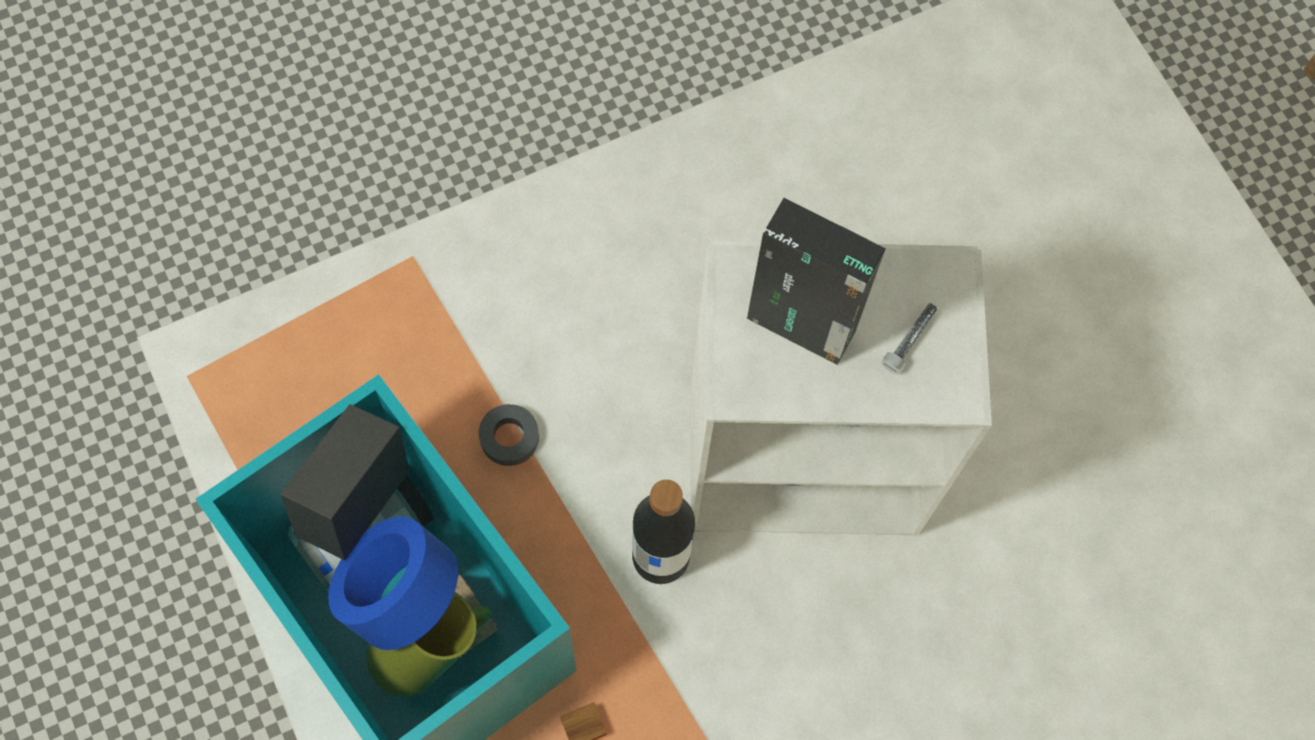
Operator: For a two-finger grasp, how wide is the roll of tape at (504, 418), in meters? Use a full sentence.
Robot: In reality, the roll of tape at (504, 418) is 0.06 metres wide.
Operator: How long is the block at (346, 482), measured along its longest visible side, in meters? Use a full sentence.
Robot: The actual length of the block at (346, 482) is close to 0.13 metres.
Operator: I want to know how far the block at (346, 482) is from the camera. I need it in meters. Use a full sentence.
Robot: By my estimate, the block at (346, 482) is 1.47 metres from the camera.
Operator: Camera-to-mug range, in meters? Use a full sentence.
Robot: The camera sees the mug at a depth of 1.51 metres.
